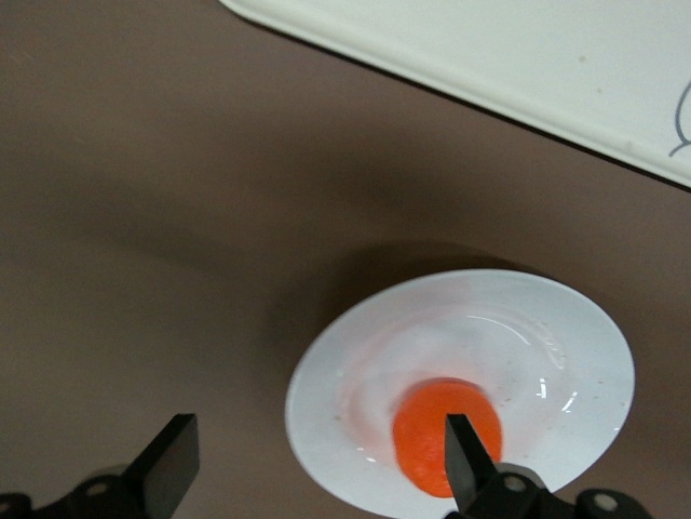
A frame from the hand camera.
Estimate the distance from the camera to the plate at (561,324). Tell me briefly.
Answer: 257 mm, roughly.
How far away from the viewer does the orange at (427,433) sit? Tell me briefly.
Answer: Roughly 271 mm from the viewpoint.
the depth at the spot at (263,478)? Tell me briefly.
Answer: About 355 mm from the camera.
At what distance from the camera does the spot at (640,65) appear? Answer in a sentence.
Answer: Its depth is about 210 mm.
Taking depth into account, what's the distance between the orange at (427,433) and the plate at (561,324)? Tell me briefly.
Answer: Straight line: 109 mm.
